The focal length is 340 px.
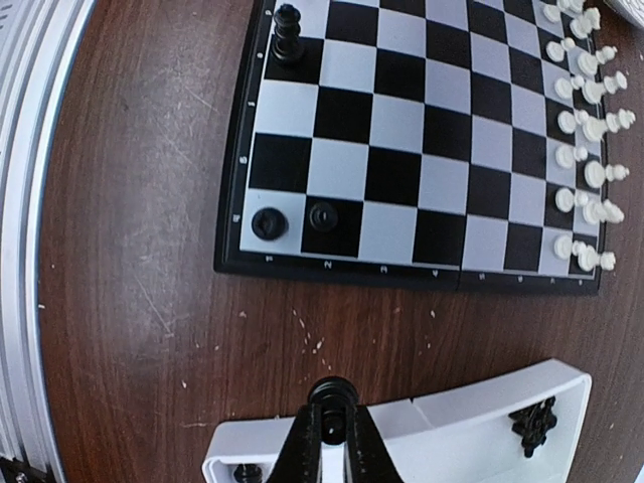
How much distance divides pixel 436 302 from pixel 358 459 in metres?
0.159

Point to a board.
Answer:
(403, 181)

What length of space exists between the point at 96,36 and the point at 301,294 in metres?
0.234

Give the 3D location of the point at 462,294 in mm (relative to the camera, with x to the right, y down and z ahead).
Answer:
(89, 37, 212)

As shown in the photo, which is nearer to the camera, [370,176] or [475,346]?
[370,176]

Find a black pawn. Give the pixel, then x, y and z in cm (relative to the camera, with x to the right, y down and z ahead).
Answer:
[332,387], at (0.2, 4.6, 9.9)

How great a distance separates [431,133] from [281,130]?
0.283 feet

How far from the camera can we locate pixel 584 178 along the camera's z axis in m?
0.203

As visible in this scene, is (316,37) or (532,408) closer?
(316,37)

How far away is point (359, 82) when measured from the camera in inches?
7.15

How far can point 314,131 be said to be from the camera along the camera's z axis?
180 mm

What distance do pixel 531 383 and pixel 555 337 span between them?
5.4cm

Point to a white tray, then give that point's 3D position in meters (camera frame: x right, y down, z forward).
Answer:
[473,415], at (0.090, 0.108, 0.178)

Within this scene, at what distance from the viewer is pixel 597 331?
23.0 centimetres

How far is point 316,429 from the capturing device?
0.078m

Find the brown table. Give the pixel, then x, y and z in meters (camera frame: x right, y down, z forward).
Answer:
(131, 332), at (-0.126, 0.060, 0.189)

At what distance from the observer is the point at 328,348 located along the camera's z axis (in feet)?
0.667

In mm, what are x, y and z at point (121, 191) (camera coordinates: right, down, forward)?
(-128, -29, 185)

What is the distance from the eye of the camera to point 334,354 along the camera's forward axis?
204mm

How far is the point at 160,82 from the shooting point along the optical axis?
0.605 feet

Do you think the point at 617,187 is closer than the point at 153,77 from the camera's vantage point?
No
